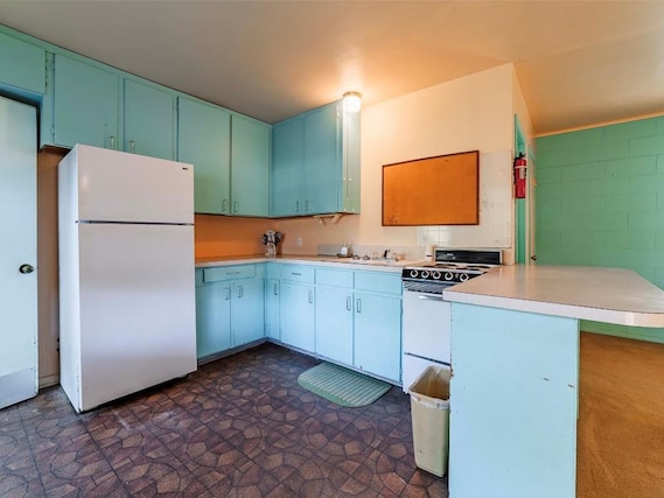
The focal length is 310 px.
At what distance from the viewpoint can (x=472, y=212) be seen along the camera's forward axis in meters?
2.54

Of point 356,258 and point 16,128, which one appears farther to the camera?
point 356,258

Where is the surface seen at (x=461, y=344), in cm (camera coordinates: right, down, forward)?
(51, 38, 121)

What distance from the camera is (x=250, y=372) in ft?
8.76

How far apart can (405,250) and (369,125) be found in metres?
1.35

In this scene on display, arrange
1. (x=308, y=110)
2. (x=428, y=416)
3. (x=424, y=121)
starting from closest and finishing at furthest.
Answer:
1. (x=428, y=416)
2. (x=424, y=121)
3. (x=308, y=110)

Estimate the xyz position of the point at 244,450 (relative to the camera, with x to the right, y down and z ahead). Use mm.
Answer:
(-477, 1107, 1690)

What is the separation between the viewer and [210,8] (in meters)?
1.80

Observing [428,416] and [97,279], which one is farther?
[97,279]

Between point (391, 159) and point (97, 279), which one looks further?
point (391, 159)

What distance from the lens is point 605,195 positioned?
11.8 ft

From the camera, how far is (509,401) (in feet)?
3.66

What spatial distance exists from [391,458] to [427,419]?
358mm

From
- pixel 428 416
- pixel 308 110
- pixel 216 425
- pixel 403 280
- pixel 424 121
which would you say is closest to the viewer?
pixel 428 416

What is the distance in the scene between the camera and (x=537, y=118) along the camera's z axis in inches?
136

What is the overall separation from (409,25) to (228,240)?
9.14 feet

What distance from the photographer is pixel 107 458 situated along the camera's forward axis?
64.0 inches

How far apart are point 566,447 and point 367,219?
2.47 meters

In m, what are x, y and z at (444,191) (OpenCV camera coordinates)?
(0.99, -0.50, 2.68)

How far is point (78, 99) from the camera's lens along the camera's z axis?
226 centimetres

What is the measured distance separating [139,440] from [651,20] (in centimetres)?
394

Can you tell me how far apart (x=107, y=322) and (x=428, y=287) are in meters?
2.19

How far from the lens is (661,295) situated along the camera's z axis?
42.3 inches
